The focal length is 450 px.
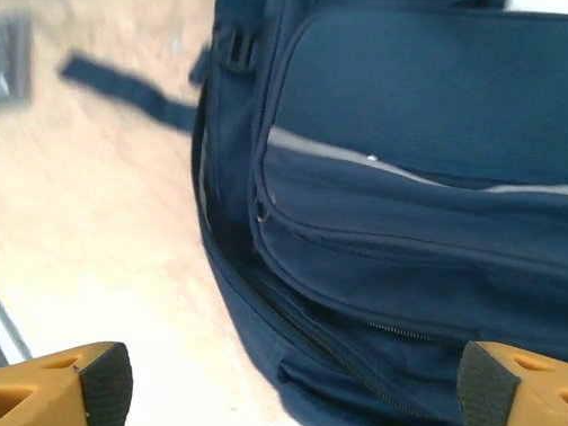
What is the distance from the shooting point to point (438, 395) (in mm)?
202

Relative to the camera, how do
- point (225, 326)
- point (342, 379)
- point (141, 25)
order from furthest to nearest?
point (141, 25) > point (225, 326) > point (342, 379)

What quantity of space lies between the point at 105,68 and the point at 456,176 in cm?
27.9

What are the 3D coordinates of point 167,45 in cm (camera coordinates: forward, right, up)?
(35.4, -9.4, 13.5)

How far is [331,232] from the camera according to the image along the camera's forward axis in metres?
0.222

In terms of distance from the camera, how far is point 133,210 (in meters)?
0.314

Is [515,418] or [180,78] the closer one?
[515,418]

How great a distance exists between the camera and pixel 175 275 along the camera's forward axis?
0.296m

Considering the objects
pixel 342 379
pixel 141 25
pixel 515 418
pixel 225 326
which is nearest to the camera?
pixel 515 418

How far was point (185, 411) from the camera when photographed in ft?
0.887

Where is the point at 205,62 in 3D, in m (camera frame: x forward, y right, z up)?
(0.340, -0.060, 0.116)

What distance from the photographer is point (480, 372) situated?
0.085m

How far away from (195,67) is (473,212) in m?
0.233

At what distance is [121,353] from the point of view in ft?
0.305

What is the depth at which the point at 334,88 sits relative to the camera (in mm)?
253

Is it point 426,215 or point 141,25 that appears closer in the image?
point 426,215

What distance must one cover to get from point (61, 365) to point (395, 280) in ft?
0.542

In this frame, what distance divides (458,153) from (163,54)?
24.2 centimetres

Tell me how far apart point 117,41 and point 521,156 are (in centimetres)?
31.2

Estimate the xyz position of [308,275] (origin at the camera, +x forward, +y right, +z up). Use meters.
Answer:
(0.223, 0.012, -0.031)

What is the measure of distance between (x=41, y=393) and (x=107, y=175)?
0.275m

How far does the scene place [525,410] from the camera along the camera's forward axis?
0.229ft

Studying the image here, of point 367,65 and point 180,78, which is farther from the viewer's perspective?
point 180,78
